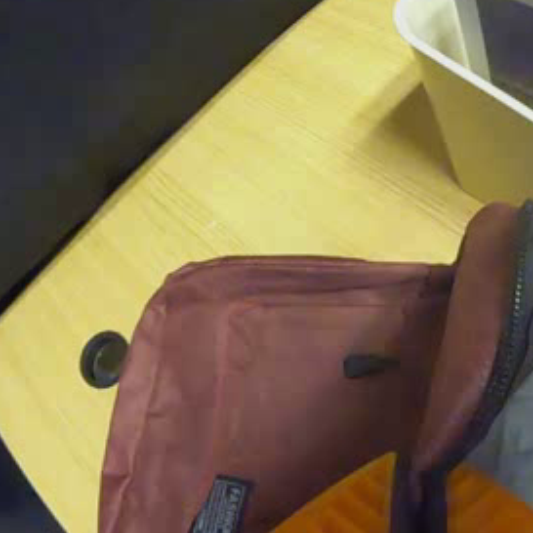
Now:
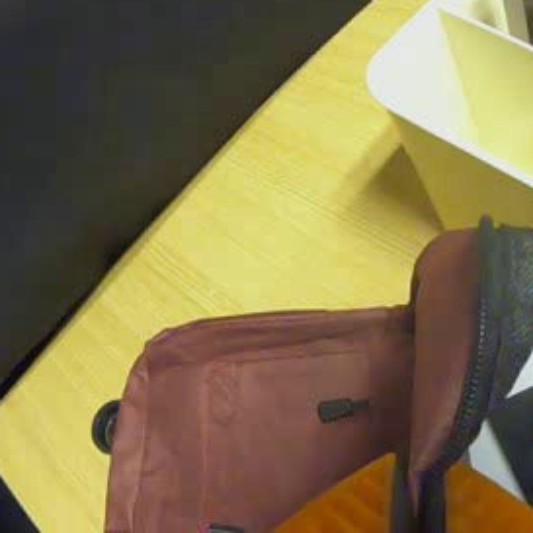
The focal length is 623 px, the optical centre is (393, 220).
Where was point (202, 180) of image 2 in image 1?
[210, 114]
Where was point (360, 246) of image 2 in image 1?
[368, 186]
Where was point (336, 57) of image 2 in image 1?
out of view
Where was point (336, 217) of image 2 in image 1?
[346, 155]
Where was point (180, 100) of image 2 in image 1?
[196, 31]
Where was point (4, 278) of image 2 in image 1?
[3, 203]
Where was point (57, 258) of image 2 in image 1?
[58, 185]
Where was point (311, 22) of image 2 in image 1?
out of view
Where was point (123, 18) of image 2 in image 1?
out of view
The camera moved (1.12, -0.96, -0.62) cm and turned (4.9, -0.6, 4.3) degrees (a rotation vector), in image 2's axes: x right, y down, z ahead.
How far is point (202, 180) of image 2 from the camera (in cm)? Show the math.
Same point in image 1: (210, 114)
Lens distortion: too large to triangulate
Depth ≈ 61.8 cm
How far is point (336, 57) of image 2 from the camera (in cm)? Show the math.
Same point in image 1: out of view, so can't triangulate
Depth ≈ 67.0 cm
